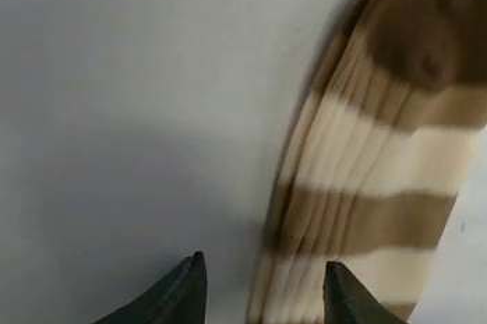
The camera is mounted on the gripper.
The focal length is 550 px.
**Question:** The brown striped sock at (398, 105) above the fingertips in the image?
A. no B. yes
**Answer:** B.

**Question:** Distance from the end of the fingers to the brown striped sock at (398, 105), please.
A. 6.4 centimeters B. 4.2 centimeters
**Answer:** A.

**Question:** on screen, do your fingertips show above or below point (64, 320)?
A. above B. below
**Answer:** A.

